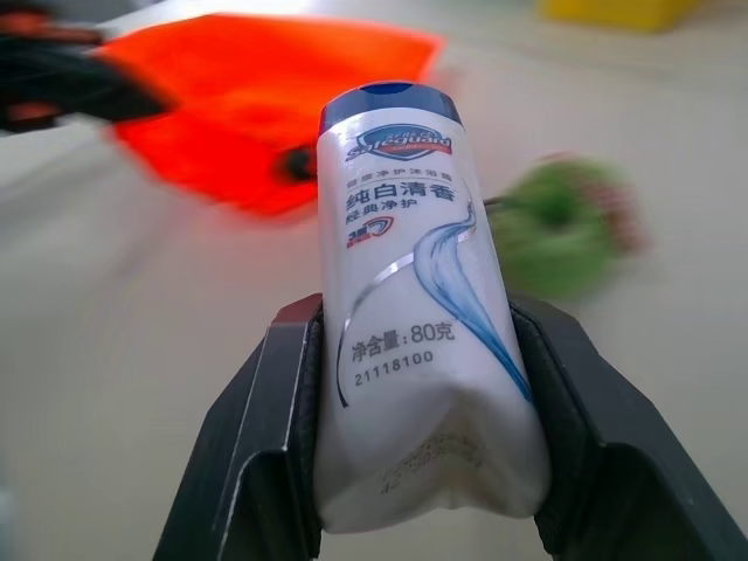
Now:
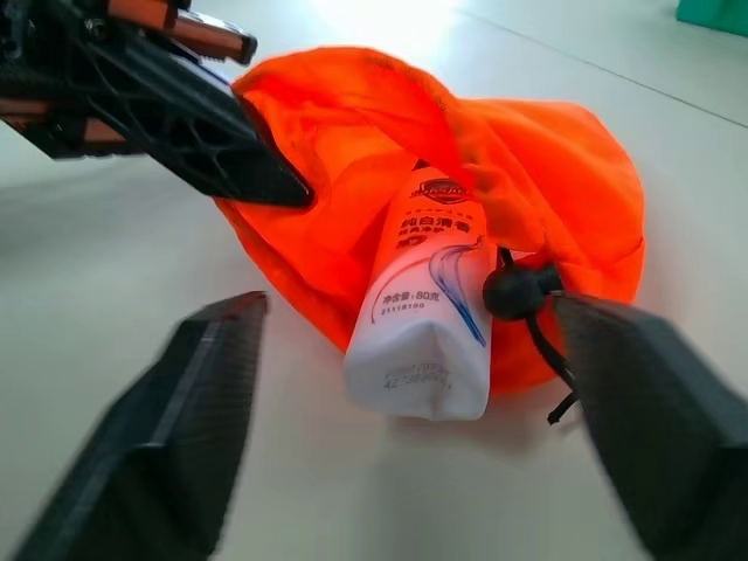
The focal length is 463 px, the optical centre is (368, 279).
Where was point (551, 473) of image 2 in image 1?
[299, 243]
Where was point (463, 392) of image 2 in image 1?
moved
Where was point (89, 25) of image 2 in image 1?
out of view
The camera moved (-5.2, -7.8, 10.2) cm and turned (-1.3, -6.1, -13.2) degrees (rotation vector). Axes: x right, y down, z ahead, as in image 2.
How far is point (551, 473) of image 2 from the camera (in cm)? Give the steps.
Match in image 1: (299, 243)
Lens distortion: small
Corrected for the turn = (299, 243) rotated by (1.3, 6.1, 13.2) degrees = (359, 224)
Shift in y = 224 - 473 = -249 px
Pixels from centre = 224 - 279 = -55 px
Depth = (focal length * move down - pixels from centre * move ahead) / shift = (463 * (-7.8) - (-55) * 10.2) / (-249) = (-3611.4 - (-561)) / (-249) = -3050.4 / (-249) = 12.3 cm
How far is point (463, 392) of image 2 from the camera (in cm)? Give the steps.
Match in image 1: it moved, so can't triangulate
Depth ≈ 11.3 cm
